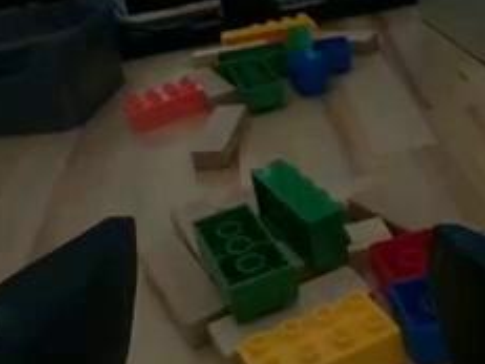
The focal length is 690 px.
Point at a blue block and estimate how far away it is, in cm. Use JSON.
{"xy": [410, 293], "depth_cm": 29.9}
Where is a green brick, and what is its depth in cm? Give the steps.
Pixel: (250, 272)
Edges: (215, 279), (275, 244)
Size in pixels = sqrt((275 - 215)**2 + (279 - 244)**2) = 69 px
Physical size ~ 3.4 cm
Depth = focal length * physical size / size in pixels = 690 * 3.4 / 69 = 34.0 cm
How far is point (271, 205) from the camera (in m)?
0.358
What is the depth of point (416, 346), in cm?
28.1
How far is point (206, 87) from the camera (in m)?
0.596
